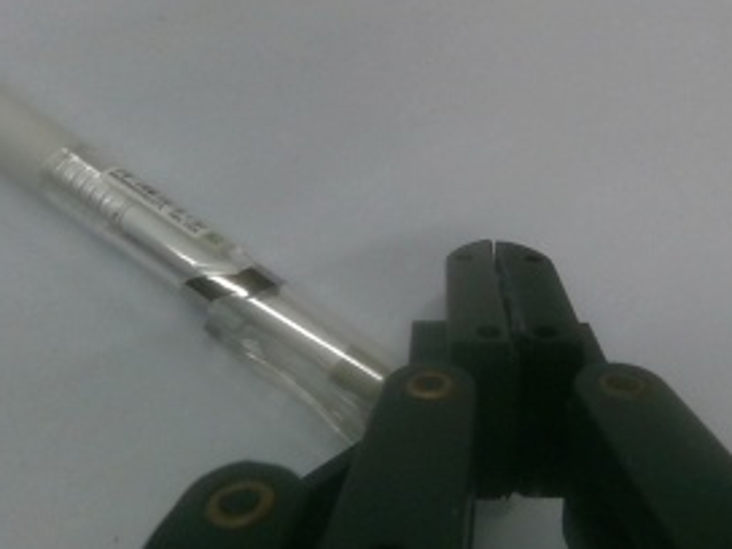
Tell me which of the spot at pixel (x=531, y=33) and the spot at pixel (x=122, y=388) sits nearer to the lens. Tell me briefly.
I'd say the spot at pixel (x=122, y=388).

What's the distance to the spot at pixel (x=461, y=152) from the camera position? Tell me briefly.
Estimated at 120 mm.

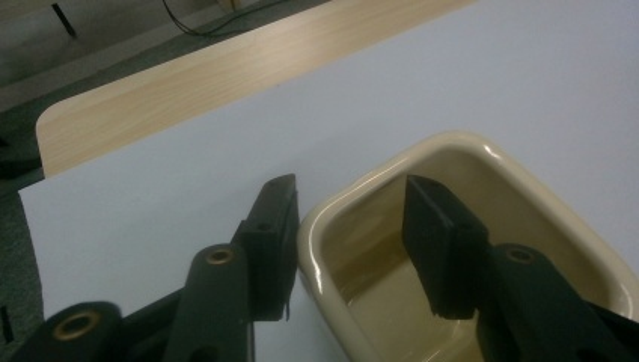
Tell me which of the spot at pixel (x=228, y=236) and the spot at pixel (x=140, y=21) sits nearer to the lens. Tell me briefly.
I'd say the spot at pixel (x=228, y=236).

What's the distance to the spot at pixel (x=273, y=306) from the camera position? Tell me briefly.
Estimated at 77 mm.

